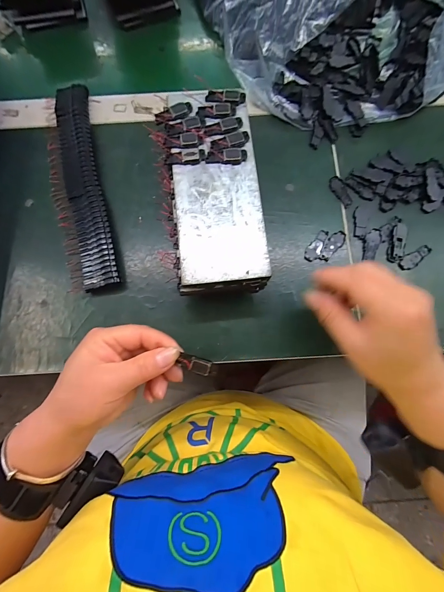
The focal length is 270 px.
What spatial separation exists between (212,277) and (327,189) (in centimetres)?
18.9

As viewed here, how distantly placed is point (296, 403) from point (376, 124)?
42.6cm

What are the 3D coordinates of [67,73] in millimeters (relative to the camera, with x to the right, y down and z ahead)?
(-246, -354, 436)

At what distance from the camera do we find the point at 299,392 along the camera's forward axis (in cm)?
47.9

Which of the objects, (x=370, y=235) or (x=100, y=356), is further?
(x=370, y=235)

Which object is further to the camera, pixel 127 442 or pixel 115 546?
pixel 127 442

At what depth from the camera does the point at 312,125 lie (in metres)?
0.331

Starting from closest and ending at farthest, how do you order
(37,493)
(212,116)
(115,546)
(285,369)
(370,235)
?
(115,546) → (37,493) → (212,116) → (370,235) → (285,369)

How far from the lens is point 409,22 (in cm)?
36.1

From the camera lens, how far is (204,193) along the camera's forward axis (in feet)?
0.840

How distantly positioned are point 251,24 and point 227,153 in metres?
0.178

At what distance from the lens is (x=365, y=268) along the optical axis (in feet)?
0.711

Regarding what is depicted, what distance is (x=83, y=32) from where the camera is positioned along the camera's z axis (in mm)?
387

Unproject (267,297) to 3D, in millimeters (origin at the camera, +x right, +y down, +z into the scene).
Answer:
(49, 2, 296)

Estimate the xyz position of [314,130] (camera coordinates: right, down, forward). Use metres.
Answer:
(0.112, -0.200, 0.330)

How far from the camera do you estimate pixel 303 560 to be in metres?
0.179

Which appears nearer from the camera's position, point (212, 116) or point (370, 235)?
point (212, 116)

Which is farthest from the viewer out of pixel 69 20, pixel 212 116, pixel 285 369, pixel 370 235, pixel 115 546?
pixel 285 369

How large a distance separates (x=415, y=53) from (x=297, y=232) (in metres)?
0.284

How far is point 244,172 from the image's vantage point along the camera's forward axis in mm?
260

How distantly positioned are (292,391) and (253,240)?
0.335m

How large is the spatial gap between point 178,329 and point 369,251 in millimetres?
227

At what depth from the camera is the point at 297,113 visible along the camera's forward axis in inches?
12.83
